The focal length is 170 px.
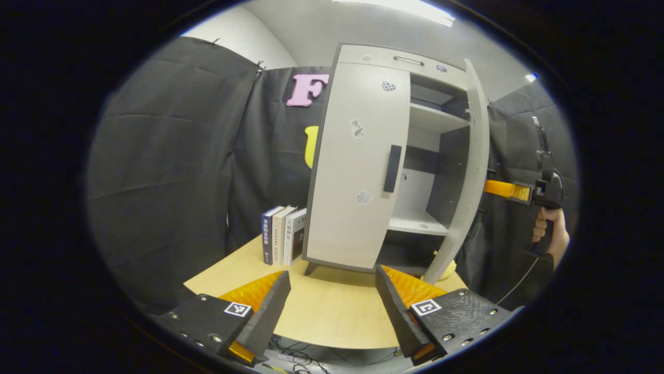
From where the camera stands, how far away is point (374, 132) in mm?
467

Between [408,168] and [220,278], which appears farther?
[408,168]

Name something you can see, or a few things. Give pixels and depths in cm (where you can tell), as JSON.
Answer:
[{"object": "shelves", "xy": [419, 221], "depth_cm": 62.4}, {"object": "grey shoe cabinet", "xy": [357, 156], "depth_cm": 49.3}, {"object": "table", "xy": [332, 317]}, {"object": "dark vertical handle", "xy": [392, 169], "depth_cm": 44.3}]

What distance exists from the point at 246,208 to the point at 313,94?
1.024 m

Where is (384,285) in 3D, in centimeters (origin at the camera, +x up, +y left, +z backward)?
(-8.9, -4.3, -11.0)

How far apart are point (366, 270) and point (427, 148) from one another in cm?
70.6

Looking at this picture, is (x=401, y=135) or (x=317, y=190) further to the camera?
(x=317, y=190)

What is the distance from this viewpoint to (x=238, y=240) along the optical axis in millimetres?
1129

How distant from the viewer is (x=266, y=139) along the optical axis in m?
1.024

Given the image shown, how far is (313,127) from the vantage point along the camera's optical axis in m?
0.987

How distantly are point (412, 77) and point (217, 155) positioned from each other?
1.138m

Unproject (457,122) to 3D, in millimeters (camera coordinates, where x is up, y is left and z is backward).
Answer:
(286, -472, -435)

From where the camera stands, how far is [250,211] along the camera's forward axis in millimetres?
1090

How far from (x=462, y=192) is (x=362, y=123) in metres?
0.436

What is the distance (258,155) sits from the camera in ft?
3.341

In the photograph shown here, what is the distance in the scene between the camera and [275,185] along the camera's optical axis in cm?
106.6

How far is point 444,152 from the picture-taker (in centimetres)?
63.0

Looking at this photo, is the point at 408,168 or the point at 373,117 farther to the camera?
the point at 408,168
